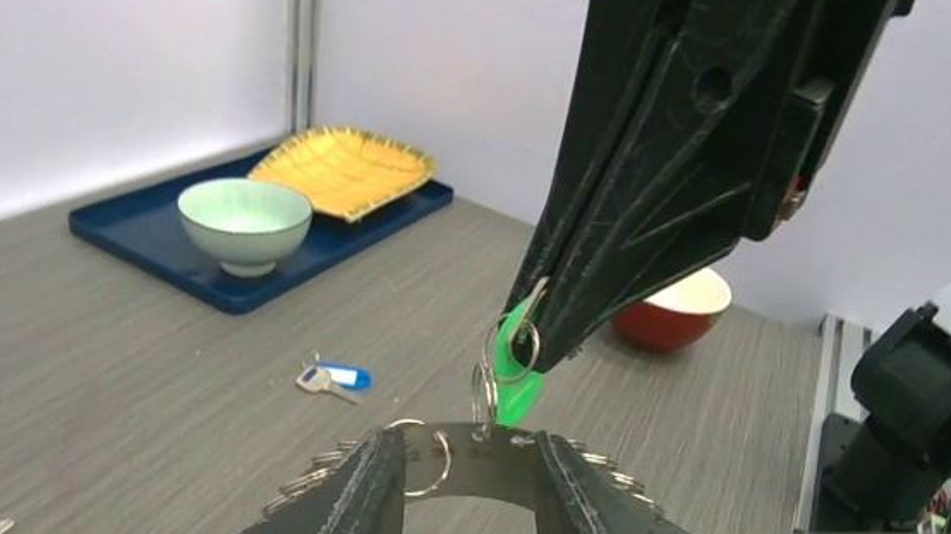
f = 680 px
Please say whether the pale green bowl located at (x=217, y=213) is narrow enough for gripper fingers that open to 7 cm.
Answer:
no
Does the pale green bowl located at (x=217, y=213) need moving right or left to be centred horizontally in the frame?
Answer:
right
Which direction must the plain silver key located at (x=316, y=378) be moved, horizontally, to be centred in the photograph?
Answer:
right
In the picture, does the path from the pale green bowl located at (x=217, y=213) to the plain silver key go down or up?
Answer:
down
